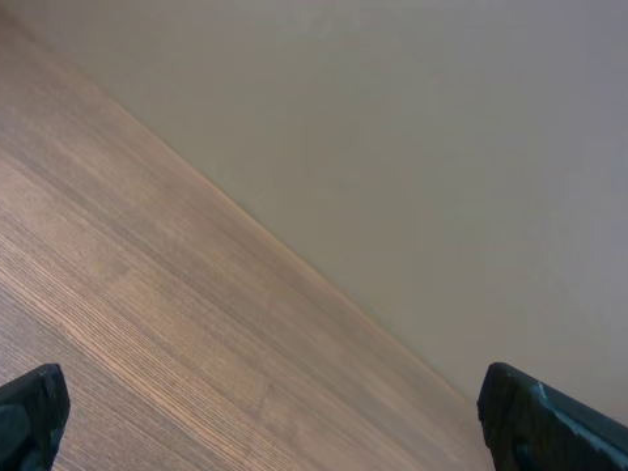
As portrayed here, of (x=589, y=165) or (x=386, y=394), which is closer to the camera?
(x=386, y=394)

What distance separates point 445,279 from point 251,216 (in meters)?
0.30

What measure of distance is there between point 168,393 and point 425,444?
1.135 ft

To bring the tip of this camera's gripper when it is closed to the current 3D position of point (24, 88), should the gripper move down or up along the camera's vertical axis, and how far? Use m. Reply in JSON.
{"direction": "up", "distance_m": 0.200}

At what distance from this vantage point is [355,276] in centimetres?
66.2

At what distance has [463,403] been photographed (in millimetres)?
688

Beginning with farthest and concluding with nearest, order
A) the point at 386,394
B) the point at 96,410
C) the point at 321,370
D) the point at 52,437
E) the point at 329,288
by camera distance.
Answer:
the point at 329,288 → the point at 386,394 → the point at 321,370 → the point at 96,410 → the point at 52,437

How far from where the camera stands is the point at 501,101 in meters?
0.56

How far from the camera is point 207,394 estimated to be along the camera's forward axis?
325 millimetres

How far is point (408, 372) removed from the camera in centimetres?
62.9

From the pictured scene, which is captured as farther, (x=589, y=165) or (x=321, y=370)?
(x=589, y=165)

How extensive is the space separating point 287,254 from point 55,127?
0.34 meters

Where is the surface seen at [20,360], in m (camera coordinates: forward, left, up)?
(0.237, 0.175, -0.075)

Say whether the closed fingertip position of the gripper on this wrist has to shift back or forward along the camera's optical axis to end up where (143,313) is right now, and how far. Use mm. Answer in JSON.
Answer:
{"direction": "forward", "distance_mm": 243}

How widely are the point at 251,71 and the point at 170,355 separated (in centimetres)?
40.1

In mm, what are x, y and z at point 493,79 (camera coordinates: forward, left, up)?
(552, -224, 196)

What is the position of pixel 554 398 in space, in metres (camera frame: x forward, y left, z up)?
(0.079, -0.043, -0.029)

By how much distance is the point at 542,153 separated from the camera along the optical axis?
0.58 m

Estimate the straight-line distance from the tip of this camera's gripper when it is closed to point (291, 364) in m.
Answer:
0.35

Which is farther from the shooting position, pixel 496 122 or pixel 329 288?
pixel 329 288

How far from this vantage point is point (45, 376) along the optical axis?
0.270 ft

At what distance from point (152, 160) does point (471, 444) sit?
1.902ft

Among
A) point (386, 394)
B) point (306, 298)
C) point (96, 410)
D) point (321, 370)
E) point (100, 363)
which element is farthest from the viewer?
point (306, 298)

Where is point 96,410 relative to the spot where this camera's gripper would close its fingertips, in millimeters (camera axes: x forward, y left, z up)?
(155, 125, -74)

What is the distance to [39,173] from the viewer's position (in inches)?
14.53

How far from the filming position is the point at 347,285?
2.193ft

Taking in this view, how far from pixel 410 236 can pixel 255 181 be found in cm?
23.9
